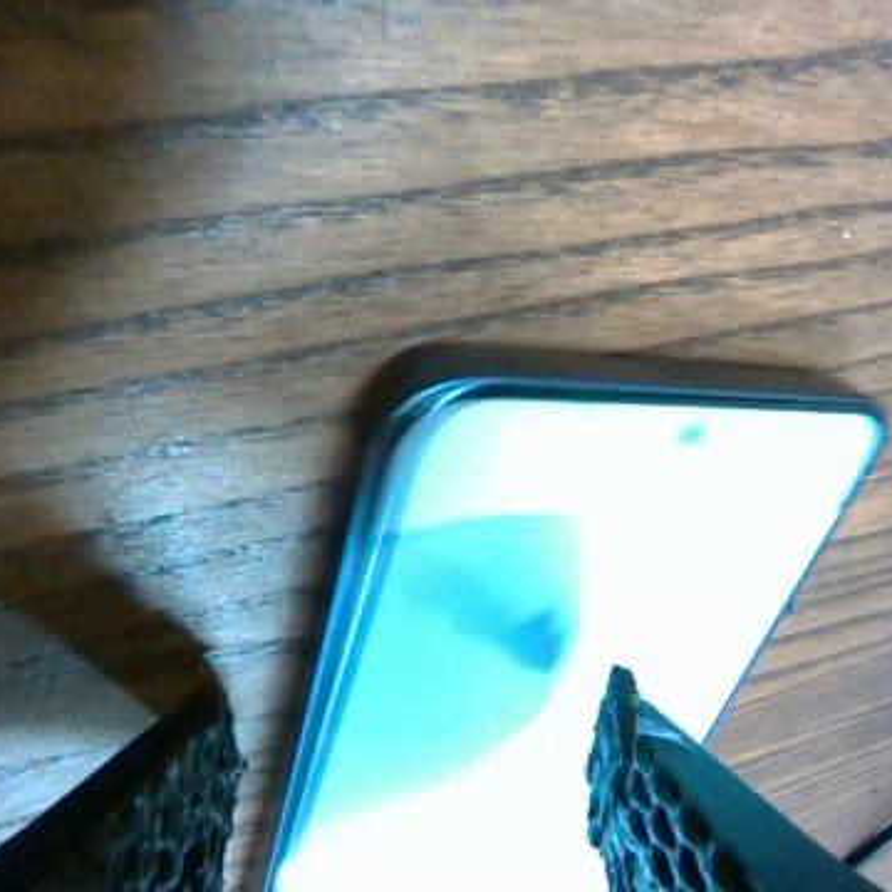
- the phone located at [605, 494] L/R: right
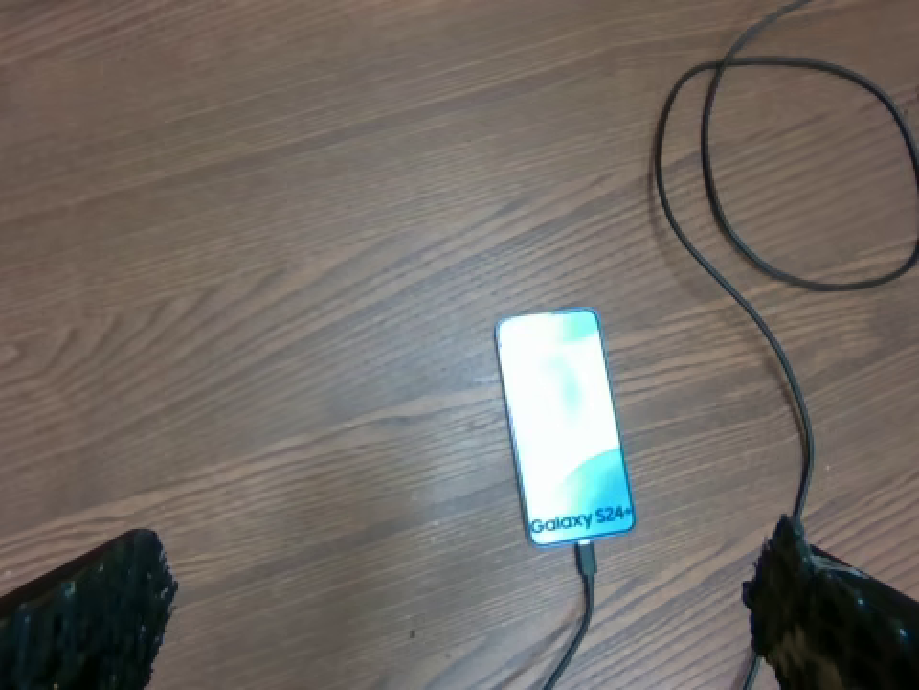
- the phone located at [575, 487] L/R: right
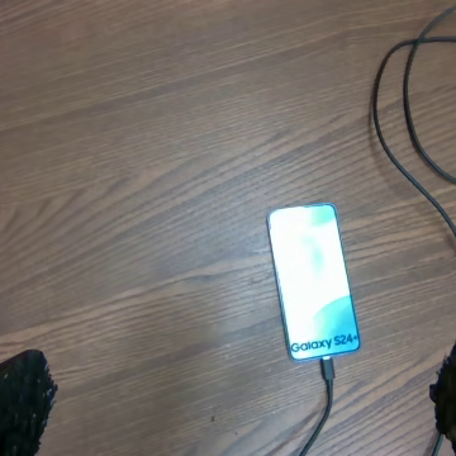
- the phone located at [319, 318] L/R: right
